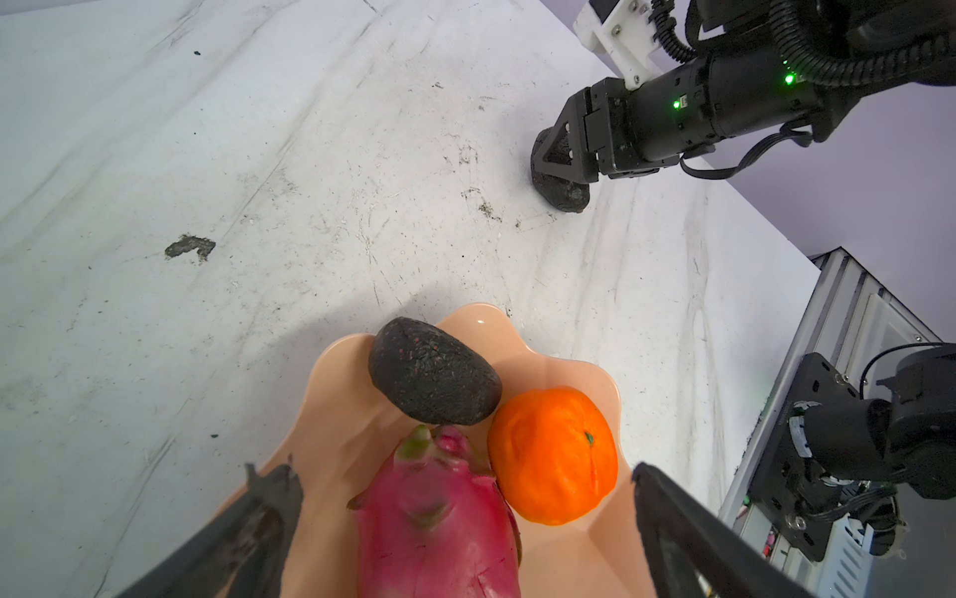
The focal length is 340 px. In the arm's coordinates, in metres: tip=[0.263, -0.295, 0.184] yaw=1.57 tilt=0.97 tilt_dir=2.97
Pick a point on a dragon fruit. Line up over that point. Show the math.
Dragon fruit: at (439, 542)
Spot straight below the gripper: (429, 486)
Offset right in the image ≈ 0.005 m
Offset up in the image ≈ -0.021 m
Image right, in the arm's axes = (cos(yaw), sin(yaw)) = (cos(1.57), sin(1.57)) = (0.001, 1.000)
Image up, in the arm's axes = (-sin(yaw), cos(yaw)) = (-1.000, 0.001)
Move = offset right × image right + offset up × image up = 0.005 × (0.001, 1.000) + (-0.021) × (-1.000, 0.001) = (0.021, 0.005) m
New position = tip + move = (0.263, -0.295) + (0.021, 0.005) = (0.284, -0.290) m
Distance to move = √(0.021² + 0.005²) = 0.022 m
Lined up before moving (within 0.02 m)? 0.022 ≥ 0.02, so no
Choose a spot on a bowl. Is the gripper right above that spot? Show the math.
Bowl: at (585, 555)
Spot straight below the gripper: (429, 486)
Offset right in the image ≈ 0.113 m
Offset up in the image ≈ -0.040 m
Image right, in the arm's axes = (cos(yaw), sin(yaw)) = (cos(1.57), sin(1.57)) = (0.001, 1.000)
Image up, in the arm's axes = (-sin(yaw), cos(yaw)) = (-1.000, 0.001)
Move = offset right × image right + offset up × image up = 0.113 × (0.001, 1.000) + (-0.040) × (-1.000, 0.001) = (0.040, 0.113) m
New position = tip + move = (0.263, -0.295) + (0.040, 0.113) = (0.303, -0.182) m
Distance to move = √(0.040² + 0.113²) = 0.120 m
Lined up (within 0.02 m)? 0.120 ≥ 0.02, so no
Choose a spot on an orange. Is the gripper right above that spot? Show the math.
Orange: at (552, 449)
Spot straight below the gripper: (429, 486)
Offset right in the image ≈ 0.063 m
Offset up in the image ≈ 0.015 m
Image right, in the arm's axes = (cos(yaw), sin(yaw)) = (cos(1.57), sin(1.57)) = (0.001, 1.000)
Image up, in the arm's axes = (-sin(yaw), cos(yaw)) = (-1.000, 0.001)
Move = offset right × image right + offset up × image up = 0.063 × (0.001, 1.000) + 0.015 × (-1.000, 0.001) = (-0.015, 0.063) m
New position = tip + move = (0.263, -0.295) + (-0.015, 0.063) = (0.248, -0.232) m
Distance to move = √((-0.015)² + 0.063²) = 0.065 m
Lined up (within 0.02 m)? 0.065 ≥ 0.02, so no
